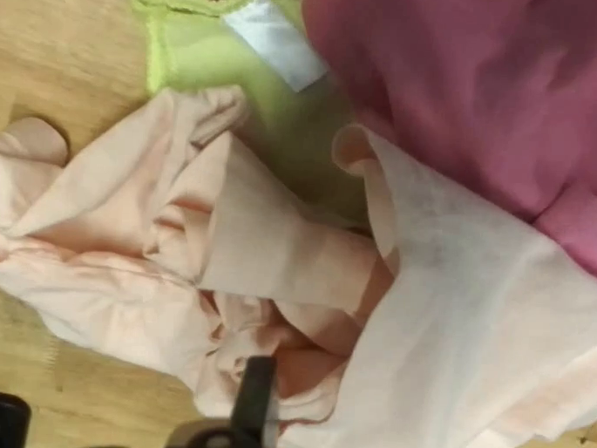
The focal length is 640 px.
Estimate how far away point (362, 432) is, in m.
0.23
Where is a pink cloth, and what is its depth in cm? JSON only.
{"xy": [576, 90], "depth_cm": 22.0}
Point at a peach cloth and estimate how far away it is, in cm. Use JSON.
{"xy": [444, 334], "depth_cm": 21.0}
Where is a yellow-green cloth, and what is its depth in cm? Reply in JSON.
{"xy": [200, 57], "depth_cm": 26.0}
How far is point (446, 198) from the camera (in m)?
0.20
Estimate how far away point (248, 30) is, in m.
0.24
